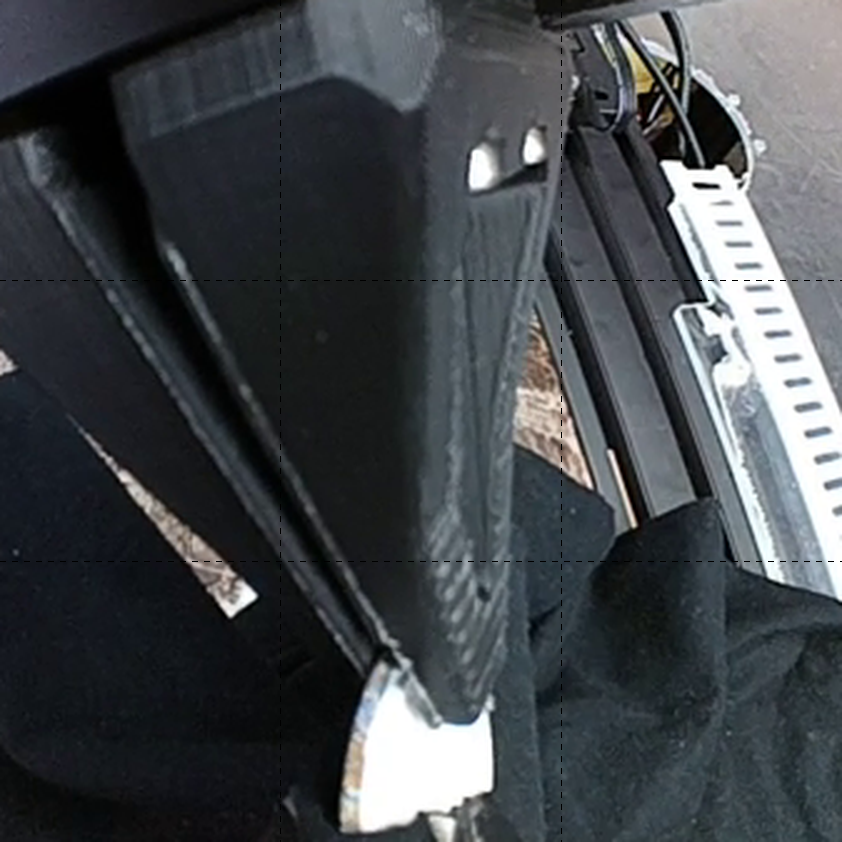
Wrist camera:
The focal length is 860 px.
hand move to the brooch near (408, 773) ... 0.2cm to the right, 1.4cm up and 0.2cm back.
